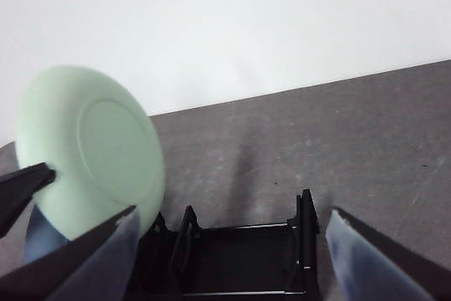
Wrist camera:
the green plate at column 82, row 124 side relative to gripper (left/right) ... Left.
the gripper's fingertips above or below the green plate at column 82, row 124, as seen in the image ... Below.
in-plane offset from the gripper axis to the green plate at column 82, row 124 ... Left: 136 millimeters and down: 35 millimeters.
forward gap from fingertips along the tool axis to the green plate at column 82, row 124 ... 206 millimeters.
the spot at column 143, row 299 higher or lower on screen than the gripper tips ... Lower.
